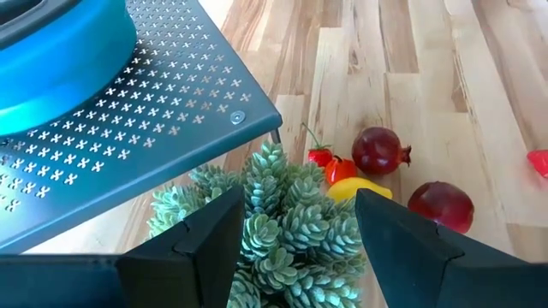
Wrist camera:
Q1. You're trying to reach the yellow lemon. Move left or right?
A1. To line up with the yellow lemon, the gripper must shift right.

Q2. Is the strawberry near x=533, y=157 positioned to the left or right of the gripper in this frame?
A2. For alignment with the strawberry near x=533, y=157, the direction of travel is right.

